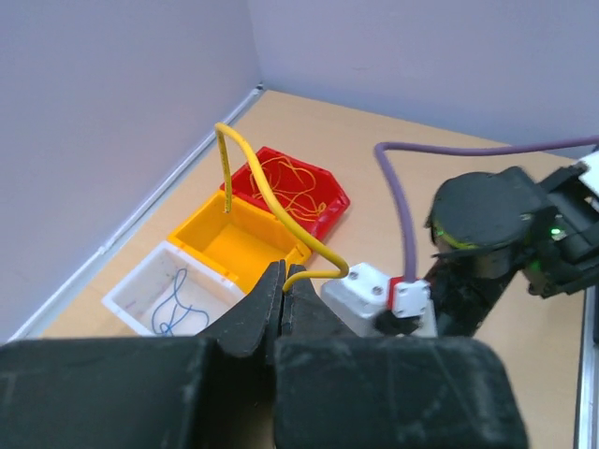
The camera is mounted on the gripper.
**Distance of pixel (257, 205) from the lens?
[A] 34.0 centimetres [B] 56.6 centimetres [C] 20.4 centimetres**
B

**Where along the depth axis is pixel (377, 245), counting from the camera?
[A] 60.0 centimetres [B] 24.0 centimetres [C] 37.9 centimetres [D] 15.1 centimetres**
A

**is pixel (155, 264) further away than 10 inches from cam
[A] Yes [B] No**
A

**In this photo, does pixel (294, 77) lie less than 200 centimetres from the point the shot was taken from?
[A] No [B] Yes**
B

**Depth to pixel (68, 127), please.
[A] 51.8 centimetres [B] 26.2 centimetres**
A

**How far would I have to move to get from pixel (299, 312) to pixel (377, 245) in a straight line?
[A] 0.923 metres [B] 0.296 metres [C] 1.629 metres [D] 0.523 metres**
D

